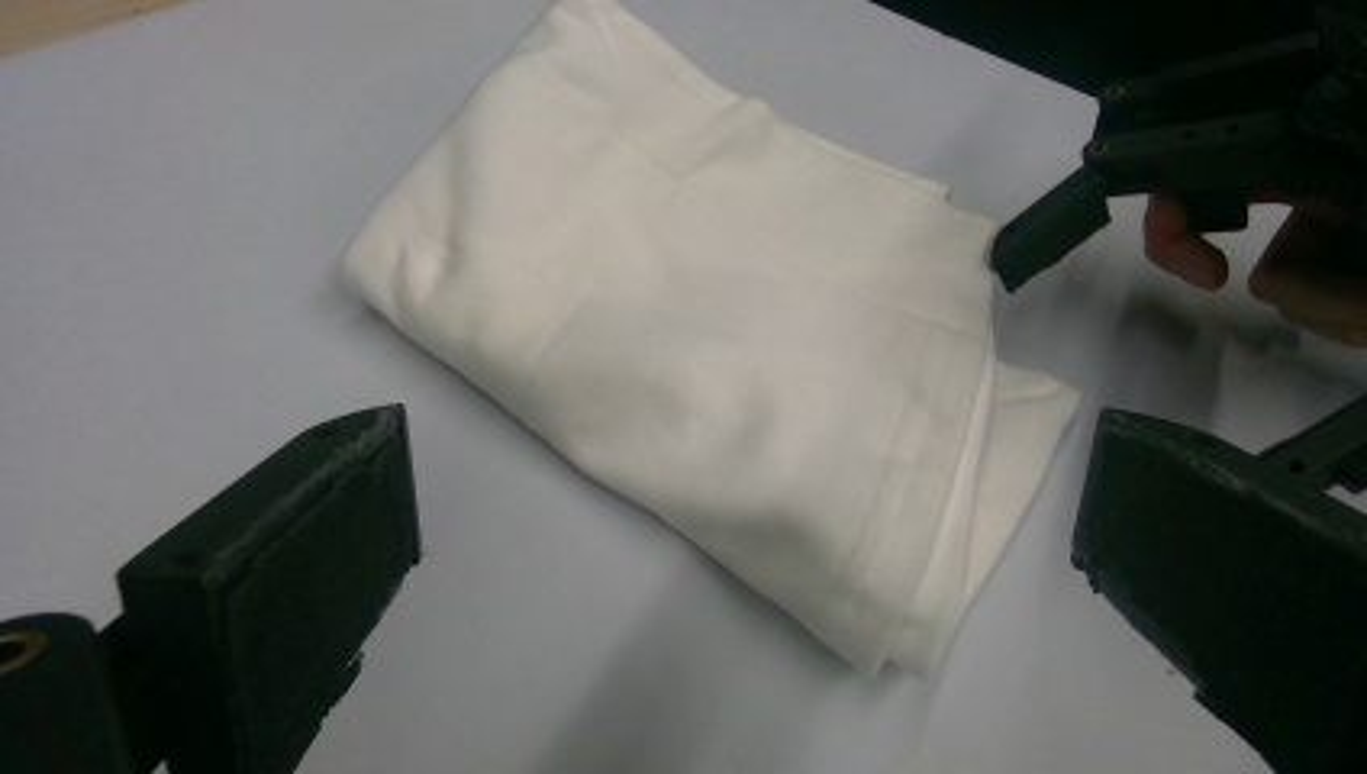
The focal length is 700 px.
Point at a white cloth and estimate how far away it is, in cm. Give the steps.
Position in the image: (701, 285)
Endpoints: (458, 110), (1021, 515)
Size in pixels = √((1021 - 458)² + (515 - 110)²) = 694 px
Physical size ≈ 19.9 cm
Depth = focal length · physical size / size in pixels = 700 · 19.9 / 694 = 20.1 cm
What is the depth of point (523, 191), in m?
0.199
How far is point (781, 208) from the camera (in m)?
0.223
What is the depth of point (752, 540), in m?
0.162
